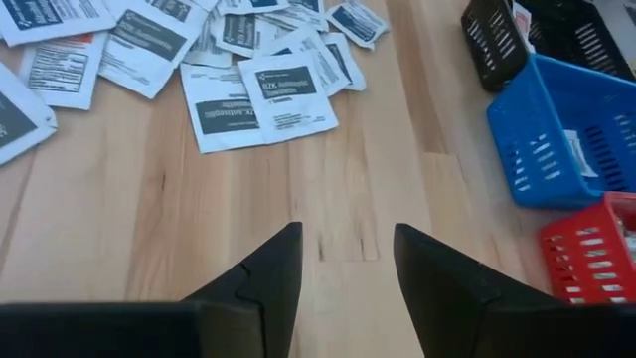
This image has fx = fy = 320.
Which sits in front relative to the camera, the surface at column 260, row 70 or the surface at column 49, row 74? surface at column 49, row 74
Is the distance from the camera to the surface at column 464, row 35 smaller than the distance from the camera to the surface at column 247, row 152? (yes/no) No
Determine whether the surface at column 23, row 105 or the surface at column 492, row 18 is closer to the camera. surface at column 23, row 105
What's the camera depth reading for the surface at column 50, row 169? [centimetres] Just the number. 14.6
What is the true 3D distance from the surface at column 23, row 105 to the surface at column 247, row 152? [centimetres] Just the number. 10.6
